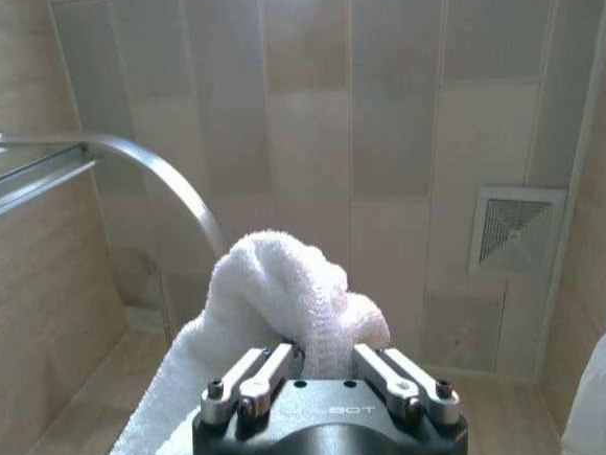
Input: Tell me the distance between the camera and the point at (482, 416).
A) 131 cm B) 216 cm
Output: A
Input: Is the point at (132, 224) further away from the camera than the point at (322, 191)?
A) Yes B) No
Output: A
Input: From this vantage point, how far off is the point at (429, 36)?
A) 78 cm B) 115 cm
Output: B
